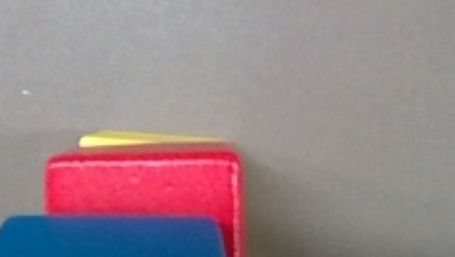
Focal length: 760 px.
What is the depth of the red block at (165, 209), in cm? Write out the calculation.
Actual span ≈ 5.1 cm
Opposite edges: (46, 209), (244, 209)
Span in pixels = 244 - 46 = 198 px
Distance from the camera = focal length · actual span / span in pixels = 760 · 5.1 / 198 = 19.6 cm
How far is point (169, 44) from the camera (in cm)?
29.0
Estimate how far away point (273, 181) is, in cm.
28.4
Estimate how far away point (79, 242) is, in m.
0.17
